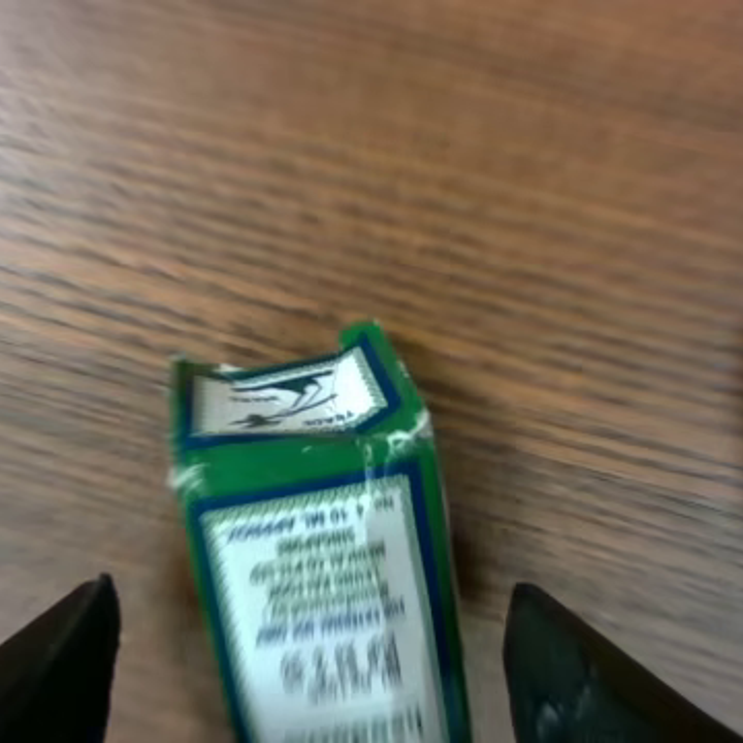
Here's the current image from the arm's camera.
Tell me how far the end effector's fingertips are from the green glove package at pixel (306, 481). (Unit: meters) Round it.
Looks like 0.03 m.
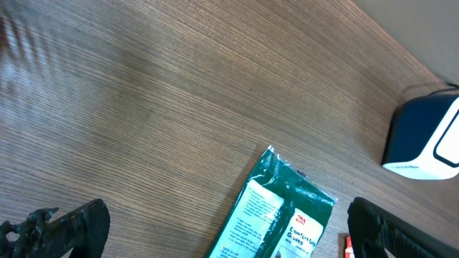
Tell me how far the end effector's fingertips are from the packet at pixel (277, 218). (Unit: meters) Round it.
Looks like 0.20 m.
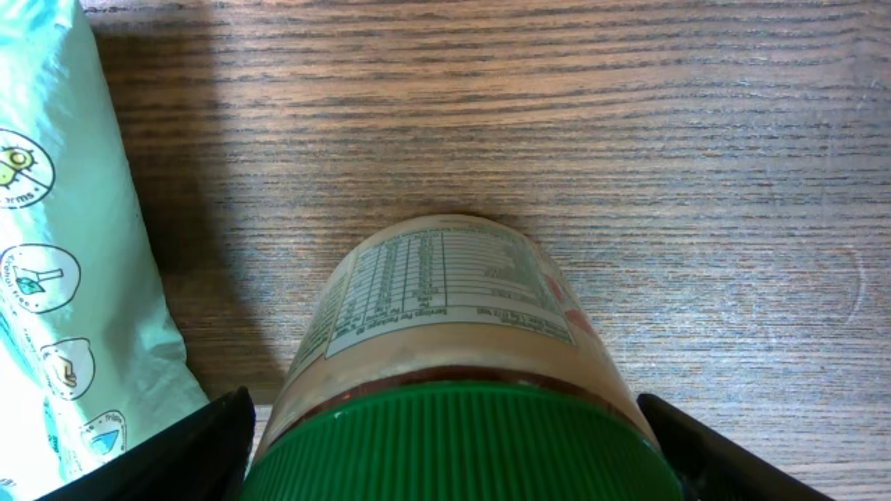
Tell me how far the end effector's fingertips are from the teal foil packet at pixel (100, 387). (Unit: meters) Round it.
Looks like 0.07 m.
